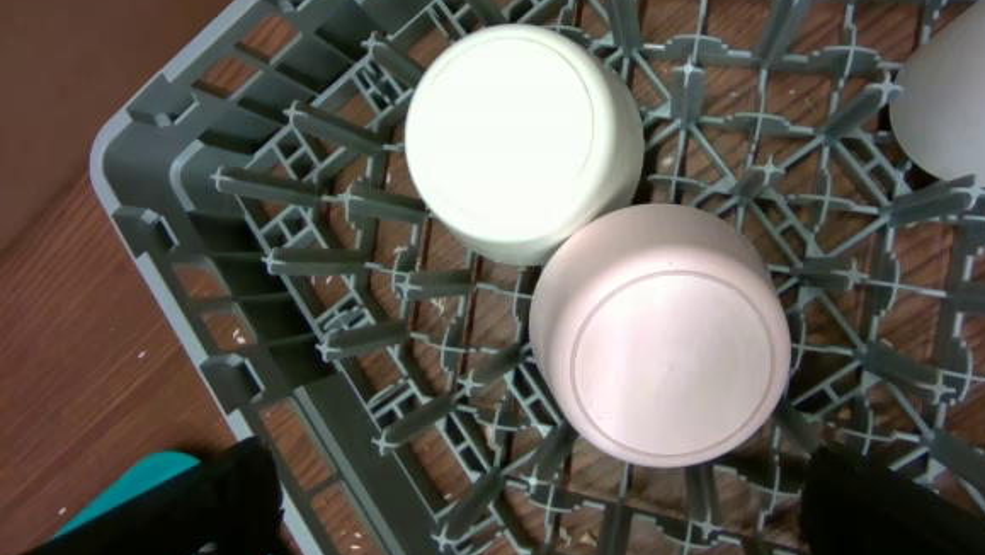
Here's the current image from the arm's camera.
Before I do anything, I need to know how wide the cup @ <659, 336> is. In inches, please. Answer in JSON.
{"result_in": 3.9}

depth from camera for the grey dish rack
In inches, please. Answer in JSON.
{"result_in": 11.6}

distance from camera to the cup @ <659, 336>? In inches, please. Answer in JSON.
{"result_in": 8.5}

